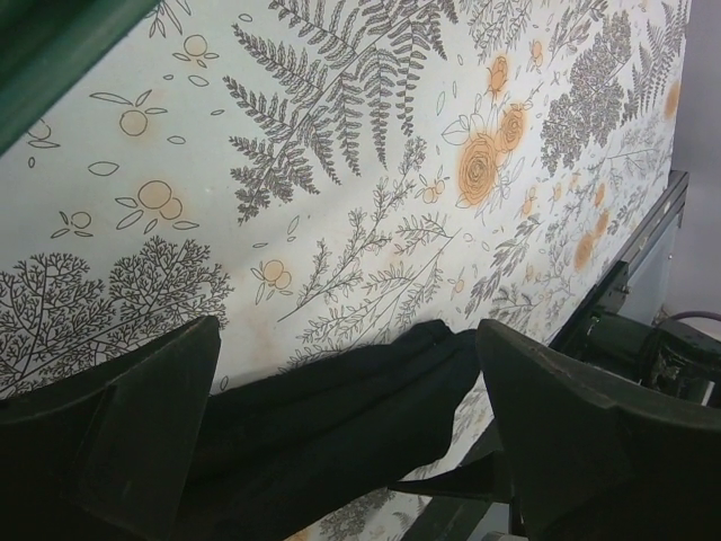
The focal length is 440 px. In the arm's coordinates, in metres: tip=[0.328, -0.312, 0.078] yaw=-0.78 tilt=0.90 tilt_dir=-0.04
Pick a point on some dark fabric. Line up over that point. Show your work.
Dark fabric: pixel (313, 436)
Spot straight below the gripper: (255, 283)
Gap right in the image: about 0.021 m
Gap up in the image: about -0.085 m
Image right, in the arm's axes = (cos(yaw), sin(yaw)) = (cos(-0.78), sin(-0.78)) = (0.711, -0.703)
Image up, in the arm's axes = (-sin(yaw), cos(yaw)) = (0.703, 0.711)
Move = gap right * image right + gap up * image up = 0.021 * (0.711, -0.703) + (-0.085) * (0.703, 0.711) = (-0.045, -0.075) m
Goal = tip + move = (0.328, -0.312) + (-0.045, -0.075) = (0.283, -0.387) m
Distance to move = sqrt((-0.045)^2 + (-0.075)^2) = 0.087 m
Lined up before moving (within 0.02 m)? 0.087 >= 0.02, so no
